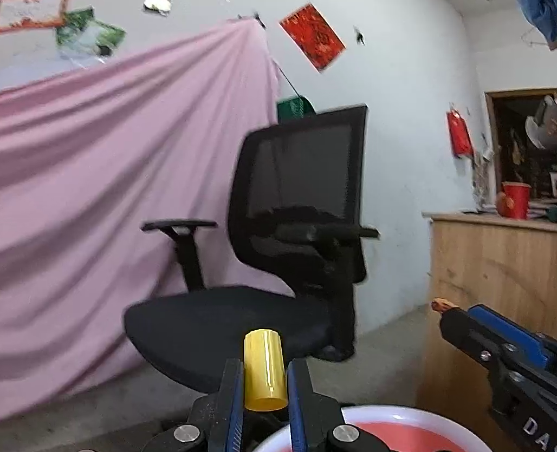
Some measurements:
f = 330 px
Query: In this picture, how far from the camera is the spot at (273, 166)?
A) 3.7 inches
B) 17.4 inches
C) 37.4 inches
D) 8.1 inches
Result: C)
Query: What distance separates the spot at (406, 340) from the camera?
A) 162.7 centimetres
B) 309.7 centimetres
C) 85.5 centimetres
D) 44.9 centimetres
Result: A)
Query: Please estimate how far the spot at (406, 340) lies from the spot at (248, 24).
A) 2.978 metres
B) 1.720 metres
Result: B)
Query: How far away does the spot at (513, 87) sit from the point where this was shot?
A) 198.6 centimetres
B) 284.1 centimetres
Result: B)
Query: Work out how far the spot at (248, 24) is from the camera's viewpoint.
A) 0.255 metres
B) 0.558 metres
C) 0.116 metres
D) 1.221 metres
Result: D)
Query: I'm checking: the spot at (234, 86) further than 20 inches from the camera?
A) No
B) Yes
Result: B)
